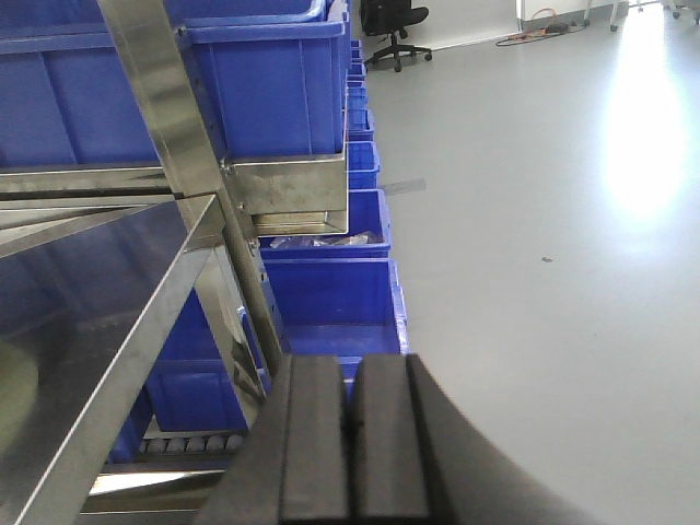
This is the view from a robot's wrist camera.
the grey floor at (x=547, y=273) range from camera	1.7 meters
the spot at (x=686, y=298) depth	1.5 meters
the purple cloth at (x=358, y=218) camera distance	no purple cloth in view
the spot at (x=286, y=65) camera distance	0.6 meters
